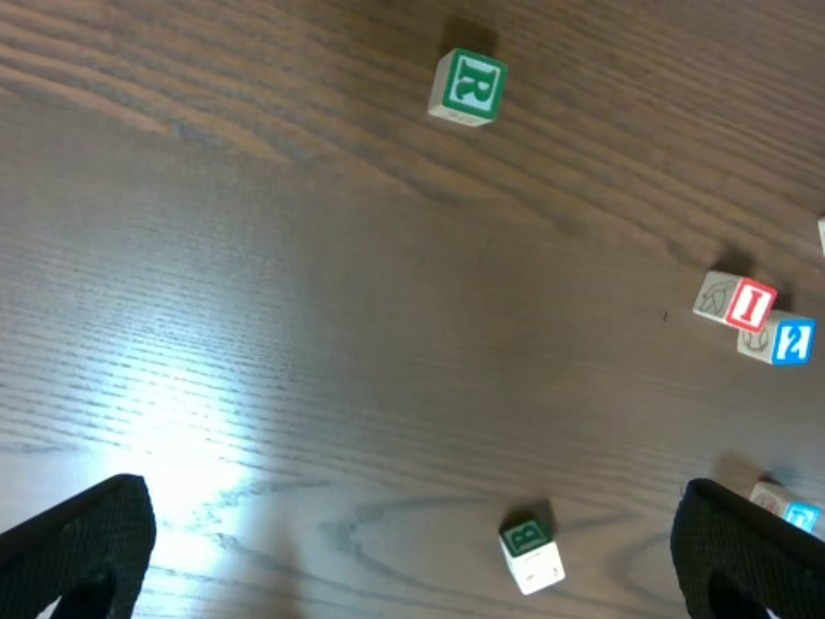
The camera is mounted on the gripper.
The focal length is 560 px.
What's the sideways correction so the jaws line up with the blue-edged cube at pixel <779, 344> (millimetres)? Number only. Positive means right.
+239
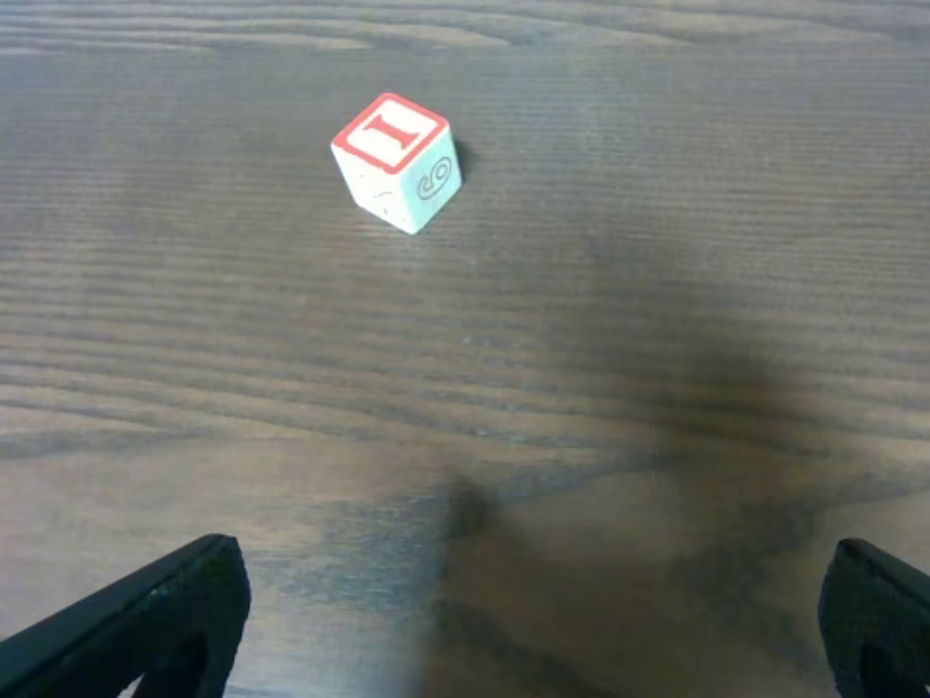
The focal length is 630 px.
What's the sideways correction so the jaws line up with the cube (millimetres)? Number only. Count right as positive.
-42
